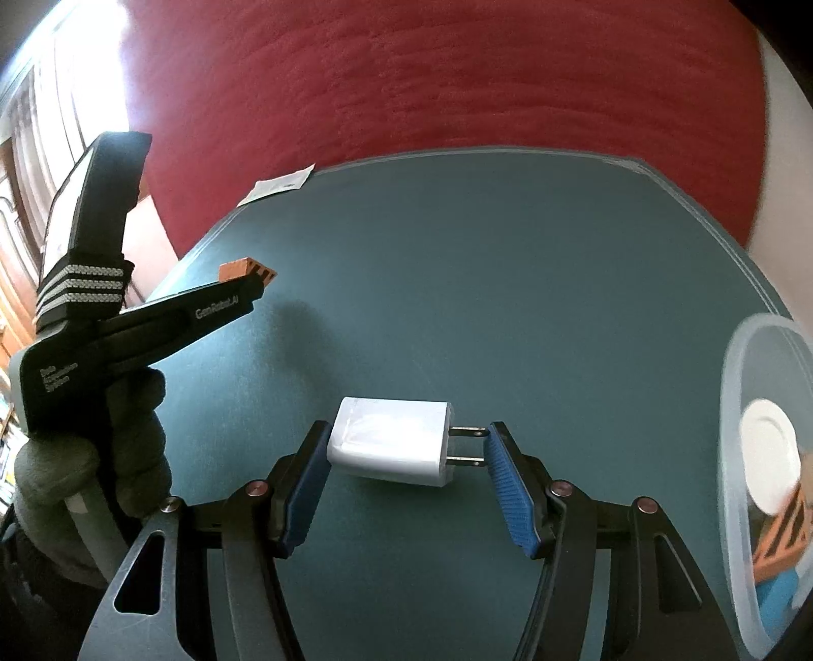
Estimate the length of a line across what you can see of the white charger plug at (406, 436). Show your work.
Real size ~ 3.0 cm
Endpoints: (403, 482), (410, 400)
Size in the image = sqrt((410 - 403)**2 + (482 - 400)**2) = 82 px
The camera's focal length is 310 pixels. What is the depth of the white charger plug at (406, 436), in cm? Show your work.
Distance = focal length * real size / size in the image = 310 * 3.0 / 82 = 11.3 cm
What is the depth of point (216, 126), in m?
0.485
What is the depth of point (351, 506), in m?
0.126
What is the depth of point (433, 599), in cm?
9.2
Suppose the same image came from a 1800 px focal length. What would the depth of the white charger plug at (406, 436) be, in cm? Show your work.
Distance = focal length * real size / size in the image = 1800 * 3.0 / 82 = 65.9 cm
